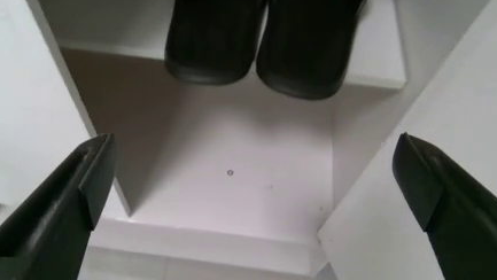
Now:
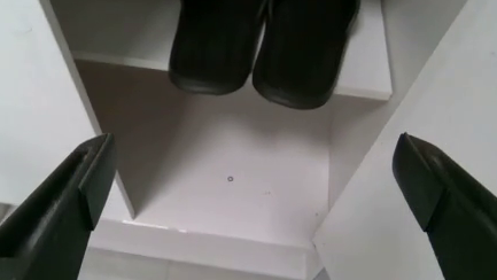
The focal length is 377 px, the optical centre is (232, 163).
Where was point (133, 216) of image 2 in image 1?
[129, 213]
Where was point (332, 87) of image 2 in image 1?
[342, 76]
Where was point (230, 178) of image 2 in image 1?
[229, 172]
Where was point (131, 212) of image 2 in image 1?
[126, 209]
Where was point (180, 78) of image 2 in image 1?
[178, 67]
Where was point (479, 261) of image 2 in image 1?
on the gripper
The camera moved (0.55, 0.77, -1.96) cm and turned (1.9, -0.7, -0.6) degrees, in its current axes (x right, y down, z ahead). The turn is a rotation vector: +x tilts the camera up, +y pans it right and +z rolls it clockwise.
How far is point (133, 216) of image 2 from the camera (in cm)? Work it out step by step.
In image 1: (129, 213)
Lens distortion: small
Corrected for the turn = (129, 213) rotated by (-1.9, 0.7, 0.6) degrees = (133, 225)
Disparity in y = 225 - 216 = 9 px, too small to triangulate
Depth by eye ~ 48.1 cm
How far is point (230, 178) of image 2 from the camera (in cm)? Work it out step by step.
In image 1: (229, 172)
Lens distortion: small
Corrected for the turn = (229, 172) rotated by (-1.9, 0.7, 0.6) degrees = (233, 185)
Disparity in y = 185 - 178 = 7 px, too small to triangulate
Depth by eye ~ 50.8 cm
